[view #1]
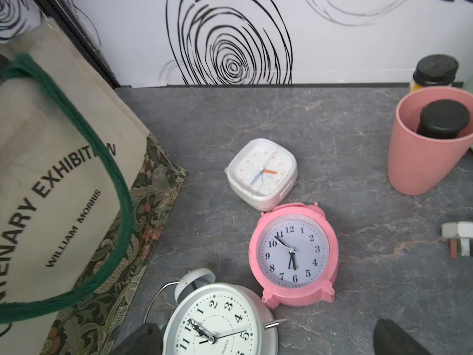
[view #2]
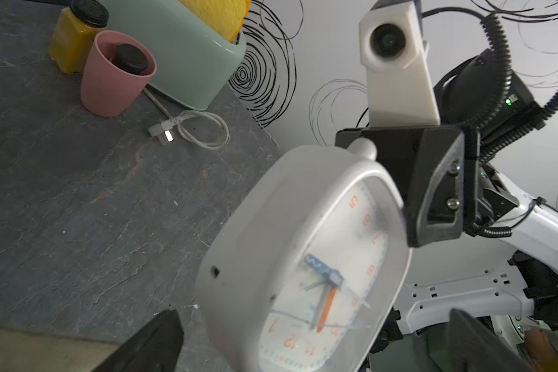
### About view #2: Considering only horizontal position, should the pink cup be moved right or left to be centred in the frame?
Right.

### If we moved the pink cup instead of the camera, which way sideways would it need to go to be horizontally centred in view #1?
Left.

